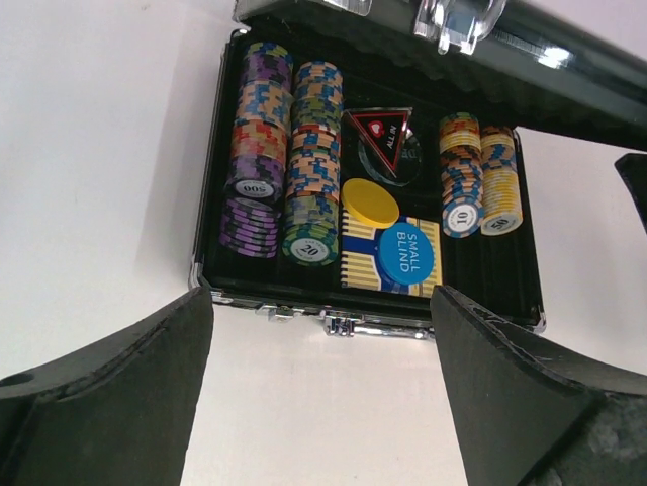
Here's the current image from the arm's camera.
> What is the distance between the camera and the point at [568, 209]? Roughly is fine. Say it as you would aloud.
Fifty centimetres
> Which one is closer up, the point at [469, 430] or the point at [153, 219]?
The point at [469, 430]
> Farther one, the point at [467, 174] or the point at [504, 466]?
The point at [467, 174]
